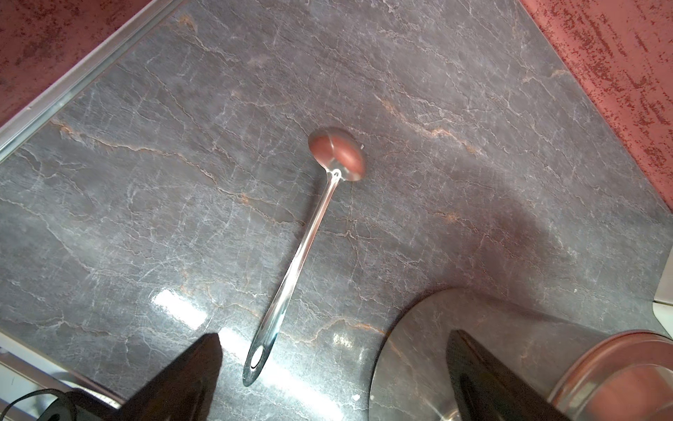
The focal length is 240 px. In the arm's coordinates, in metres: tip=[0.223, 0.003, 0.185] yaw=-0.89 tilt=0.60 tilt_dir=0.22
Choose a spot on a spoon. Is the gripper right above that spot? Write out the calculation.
Spoon: at (301, 252)
Going straight down, the gripper lands at: (289, 269)
Error right in the image ≈ 0.012 m
Error up in the image ≈ 0.018 m
Image right, in the arm's axes = (cos(yaw), sin(yaw)) = (cos(-0.89), sin(-0.89)) = (0.629, -0.777)
Image up, in the arm's axes = (-sin(yaw), cos(yaw)) = (0.777, 0.629)
Move = error right × image right + error up × image up = 0.012 × (0.629, -0.777) + 0.018 × (0.777, 0.629) = (0.022, 0.002) m
Target = tip + move = (0.223, 0.003) + (0.022, 0.002) = (0.245, 0.005) m
Distance to move = √(0.022² + 0.002²) = 0.022 m
Lined up (within 0.02 m)? 0.022 ≥ 0.02, so no
